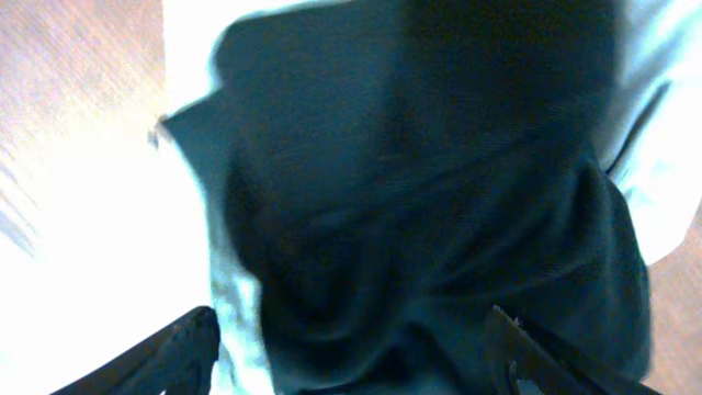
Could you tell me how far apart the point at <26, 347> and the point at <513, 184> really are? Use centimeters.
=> approximately 29.0 cm
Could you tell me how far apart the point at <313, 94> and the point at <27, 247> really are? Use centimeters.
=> approximately 18.8 cm
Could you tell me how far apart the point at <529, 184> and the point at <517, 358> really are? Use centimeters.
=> approximately 12.0 cm
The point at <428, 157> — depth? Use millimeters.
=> approximately 177 mm
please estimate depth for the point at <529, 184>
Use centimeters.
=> approximately 17.9 cm
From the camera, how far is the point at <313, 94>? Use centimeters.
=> approximately 17.2 cm
